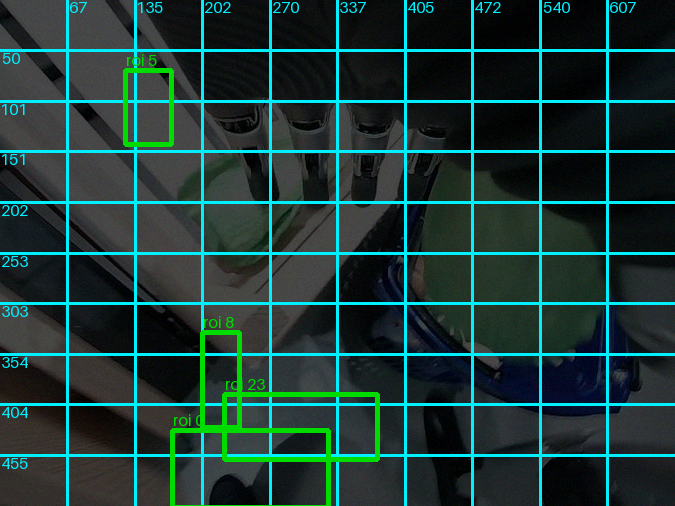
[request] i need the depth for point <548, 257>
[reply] 6.0 in
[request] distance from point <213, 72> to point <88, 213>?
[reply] 6.4 in
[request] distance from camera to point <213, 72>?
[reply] 3.3 in
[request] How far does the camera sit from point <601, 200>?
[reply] 2.5 in
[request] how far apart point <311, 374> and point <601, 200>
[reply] 29.6 in
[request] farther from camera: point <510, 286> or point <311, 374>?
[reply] point <311, 374>
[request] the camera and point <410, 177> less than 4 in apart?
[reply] no
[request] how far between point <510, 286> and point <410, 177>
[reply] 2.9 in
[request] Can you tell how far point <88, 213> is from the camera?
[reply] 7.7 in
